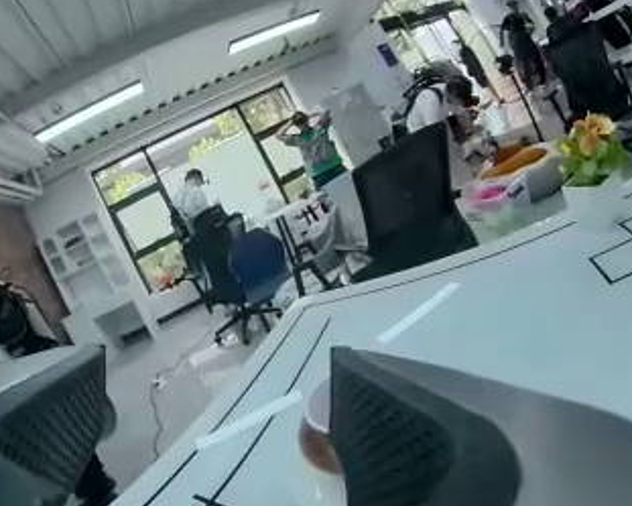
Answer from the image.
1. Farther one, the surface at (25, 51) or the cup located at (318, 448)? Format: JSON
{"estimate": "surface at (25, 51)"}
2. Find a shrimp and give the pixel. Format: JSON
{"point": null}
